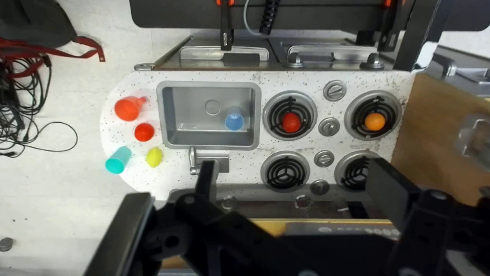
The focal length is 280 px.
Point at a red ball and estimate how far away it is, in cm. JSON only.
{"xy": [291, 122], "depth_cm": 66.7}
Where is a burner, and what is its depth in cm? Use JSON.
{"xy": [277, 111], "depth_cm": 67.8}
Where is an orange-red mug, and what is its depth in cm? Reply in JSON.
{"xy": [126, 109], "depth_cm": 64.6}
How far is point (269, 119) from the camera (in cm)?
68.3
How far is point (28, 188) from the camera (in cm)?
149.9
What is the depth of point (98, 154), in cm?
139.2
